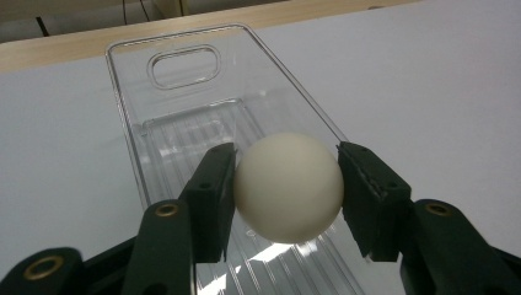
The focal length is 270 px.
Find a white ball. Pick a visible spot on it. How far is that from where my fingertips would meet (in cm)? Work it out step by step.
Where the fingertips would meet: pixel (283, 165), depth: about 11.4 cm
White ball: pixel (284, 199), depth: about 8.6 cm
Ahead = object depth - fingertip depth = 8.6 - 11.4 = -2.8 cm
Right of the fingertips: about -0.2 cm
Down from the fingertips: about 0.9 cm
Distance = sqrt(ahead^2 + right^2 + down^2) = sqrt((-2.8)^2 + (-0.2)^2 + 0.9^2) = 2.9 cm
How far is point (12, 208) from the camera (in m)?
0.18
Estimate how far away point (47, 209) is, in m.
0.18
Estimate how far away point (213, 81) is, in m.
0.23
